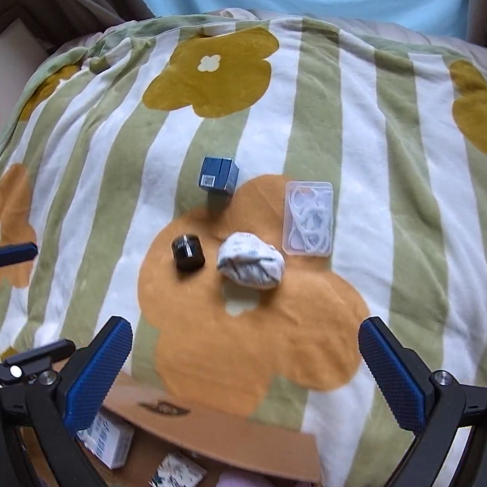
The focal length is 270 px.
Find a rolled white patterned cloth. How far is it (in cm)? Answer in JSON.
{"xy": [250, 261], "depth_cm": 25.8}
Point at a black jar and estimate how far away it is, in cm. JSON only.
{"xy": [188, 252], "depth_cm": 30.3}
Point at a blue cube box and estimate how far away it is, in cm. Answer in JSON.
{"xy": [218, 175], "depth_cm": 30.2}
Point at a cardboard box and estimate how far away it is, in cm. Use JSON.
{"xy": [225, 435], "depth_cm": 19.2}
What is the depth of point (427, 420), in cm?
4.9
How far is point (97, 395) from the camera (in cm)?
7.2
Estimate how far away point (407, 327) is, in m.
0.227
